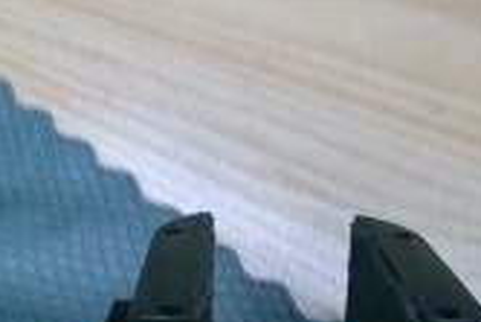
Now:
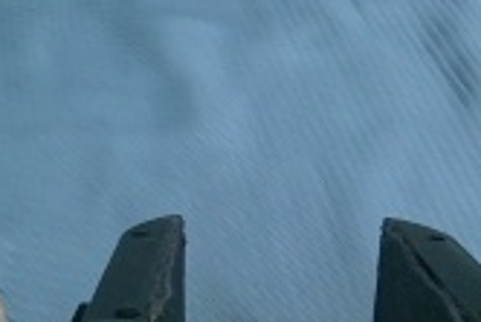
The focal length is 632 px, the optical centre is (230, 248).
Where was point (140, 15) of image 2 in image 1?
out of view
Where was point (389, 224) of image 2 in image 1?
on the gripper
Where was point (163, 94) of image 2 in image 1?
out of view
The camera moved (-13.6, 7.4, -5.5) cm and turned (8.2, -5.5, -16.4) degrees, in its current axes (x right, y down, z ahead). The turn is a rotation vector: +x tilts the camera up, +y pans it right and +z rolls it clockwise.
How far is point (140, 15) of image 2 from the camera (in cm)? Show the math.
Match in image 1: out of view, so can't triangulate
Depth by eye: about 18.8 cm
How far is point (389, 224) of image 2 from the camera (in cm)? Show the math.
Match in image 1: it moves with the camera, so can't triangulate
Depth by eye: about 9.8 cm
